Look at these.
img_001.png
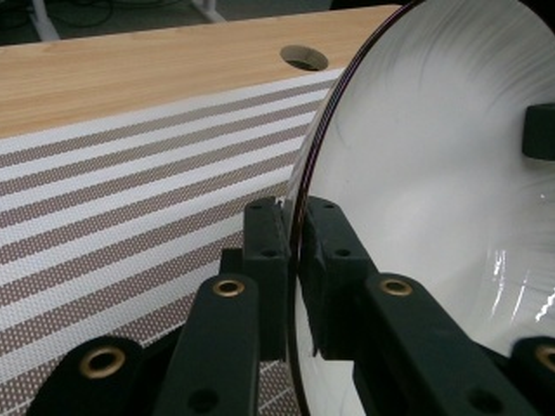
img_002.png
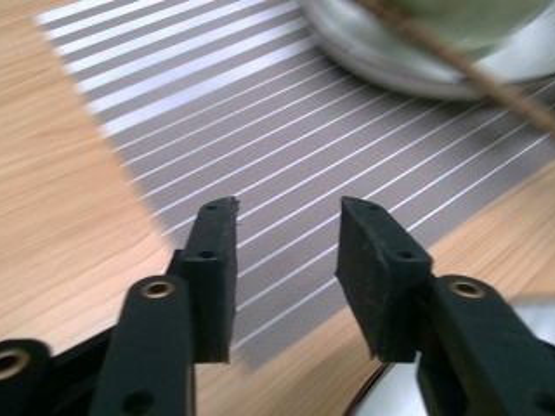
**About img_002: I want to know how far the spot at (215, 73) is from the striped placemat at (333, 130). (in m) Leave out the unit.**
0.088

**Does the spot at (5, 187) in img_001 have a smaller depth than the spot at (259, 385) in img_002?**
no

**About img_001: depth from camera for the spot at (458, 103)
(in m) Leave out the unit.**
0.159

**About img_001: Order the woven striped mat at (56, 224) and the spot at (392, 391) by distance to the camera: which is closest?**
spot at (392, 391)

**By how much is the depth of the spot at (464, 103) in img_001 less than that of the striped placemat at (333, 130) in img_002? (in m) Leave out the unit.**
0.059

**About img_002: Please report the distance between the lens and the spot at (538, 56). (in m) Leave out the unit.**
0.243

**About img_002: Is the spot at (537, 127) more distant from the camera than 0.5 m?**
no

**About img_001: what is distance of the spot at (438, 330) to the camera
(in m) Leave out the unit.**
0.059

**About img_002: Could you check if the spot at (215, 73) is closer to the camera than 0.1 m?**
no

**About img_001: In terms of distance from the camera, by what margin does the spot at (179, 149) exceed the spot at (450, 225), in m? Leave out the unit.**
0.079

